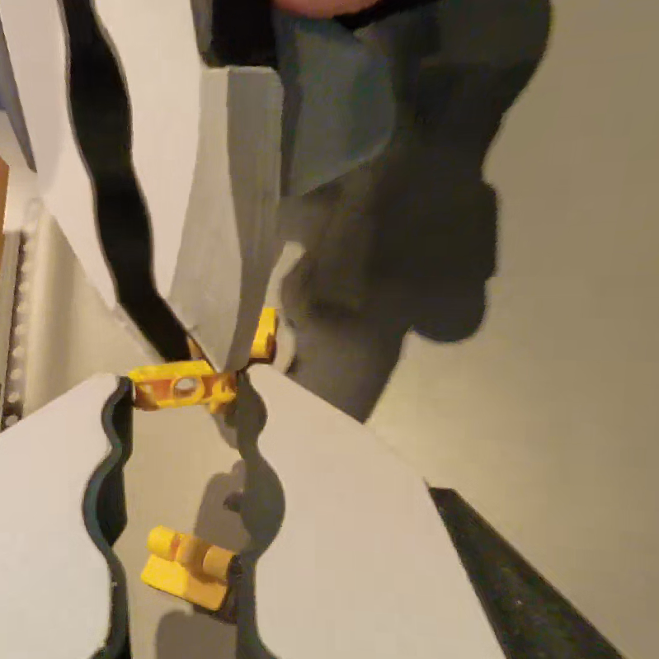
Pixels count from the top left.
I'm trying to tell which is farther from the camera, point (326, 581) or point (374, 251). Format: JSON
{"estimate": "point (374, 251)"}
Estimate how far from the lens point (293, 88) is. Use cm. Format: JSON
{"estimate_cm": 13.2}
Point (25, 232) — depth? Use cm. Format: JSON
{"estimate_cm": 22.6}
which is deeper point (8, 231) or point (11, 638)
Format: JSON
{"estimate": "point (8, 231)"}
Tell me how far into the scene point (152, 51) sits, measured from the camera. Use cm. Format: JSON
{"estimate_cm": 11.5}
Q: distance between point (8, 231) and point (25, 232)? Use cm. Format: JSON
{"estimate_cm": 0.8}
